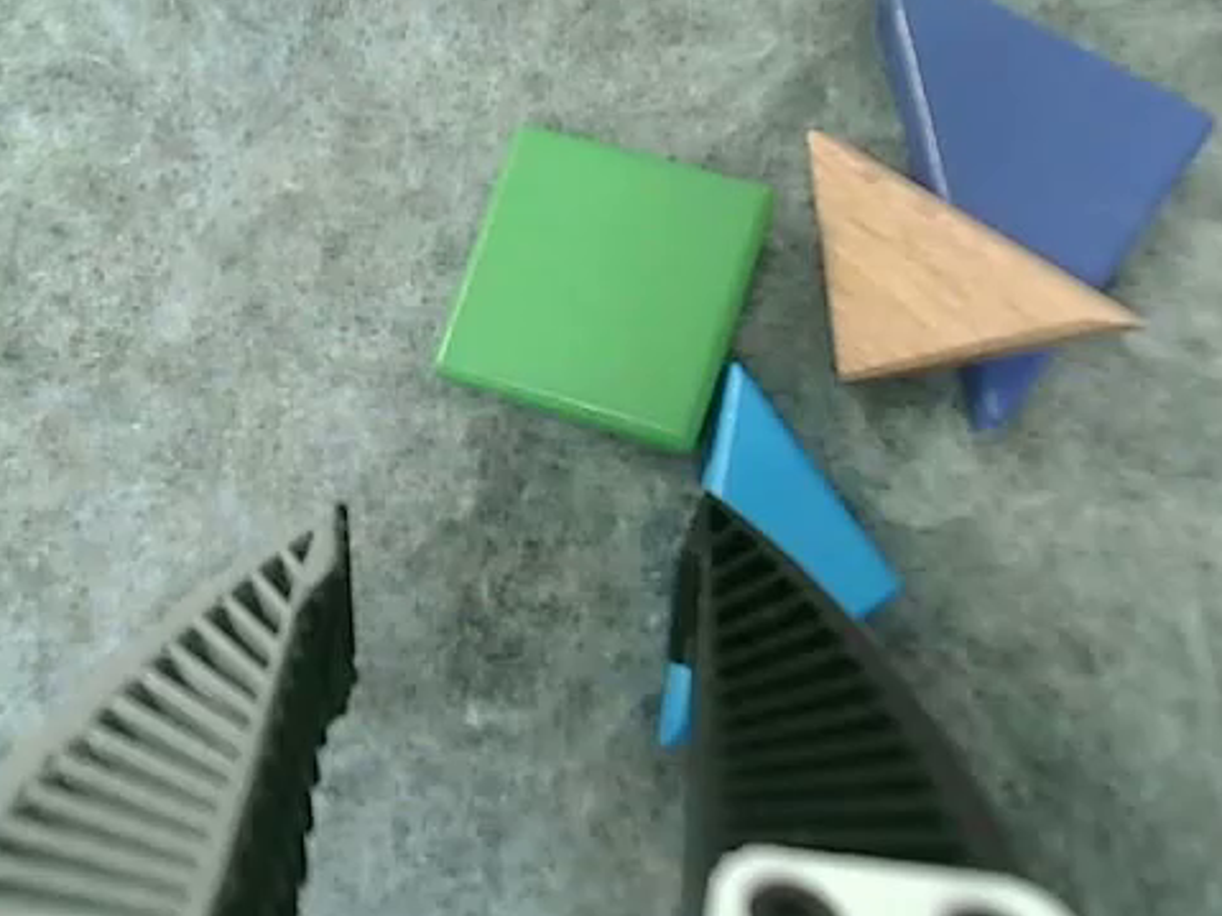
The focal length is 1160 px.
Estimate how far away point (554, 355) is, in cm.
13.5
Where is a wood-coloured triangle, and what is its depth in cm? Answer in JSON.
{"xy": [924, 269], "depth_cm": 12.7}
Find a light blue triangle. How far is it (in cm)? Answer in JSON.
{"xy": [797, 511], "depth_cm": 12.8}
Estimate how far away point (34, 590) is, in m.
0.143
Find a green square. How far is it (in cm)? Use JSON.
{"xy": [605, 281], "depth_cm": 13.6}
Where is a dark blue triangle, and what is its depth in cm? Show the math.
Position in the image: (1039, 128)
Opposite edges: (887, 60), (1160, 204)
Apparent span = sqrt((1160 - 887)^2 + (204 - 60)^2) = 309 px
Physical span: about 3.5 cm
Distance = focal length * physical span / apparent span = 1160 * 3.5 / 309 = 13.1 cm
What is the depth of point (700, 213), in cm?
13.6
